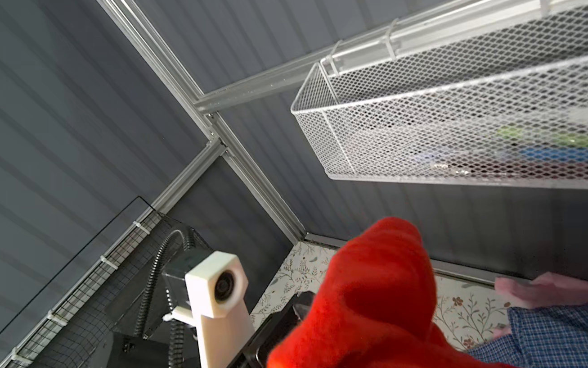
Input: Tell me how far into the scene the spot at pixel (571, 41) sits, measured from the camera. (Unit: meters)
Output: Around 0.257 m
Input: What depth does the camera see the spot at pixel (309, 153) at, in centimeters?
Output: Around 66.2 cm
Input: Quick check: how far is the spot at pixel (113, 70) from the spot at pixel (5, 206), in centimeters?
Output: Around 31.5 cm
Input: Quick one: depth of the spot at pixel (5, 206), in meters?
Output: Around 0.571 m
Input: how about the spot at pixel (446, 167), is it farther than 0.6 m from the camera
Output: No
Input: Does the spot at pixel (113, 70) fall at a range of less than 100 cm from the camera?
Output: Yes
